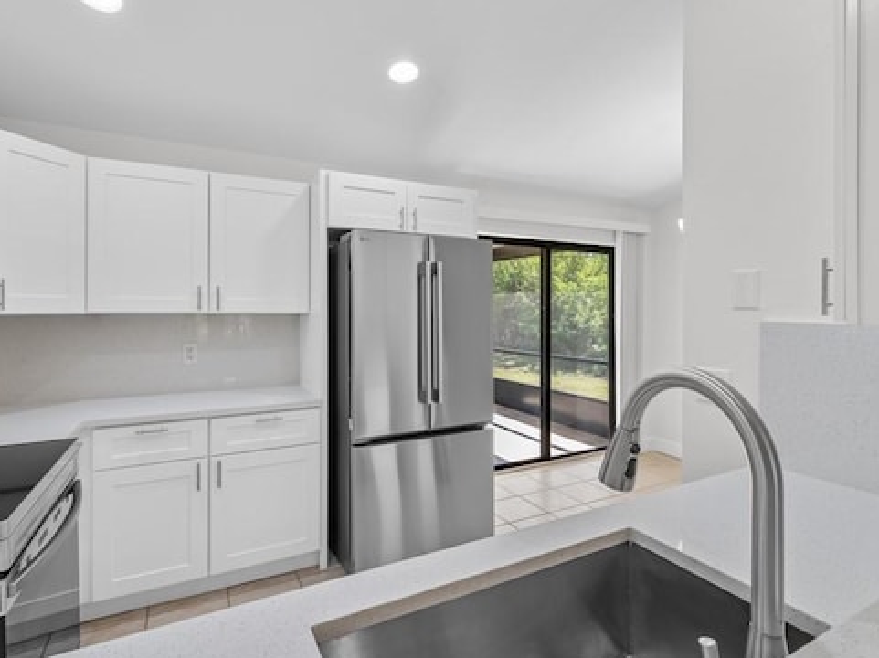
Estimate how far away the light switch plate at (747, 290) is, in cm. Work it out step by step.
Edge pixels: (745, 269), (745, 311)
True size: about 13.8 cm
Size in the image = 311 - 269 = 42 px
Focal length: about 500 px
Distance from the camera = focal length * true size / size in the image = 500 * 13.8 / 42 = 164.3 cm
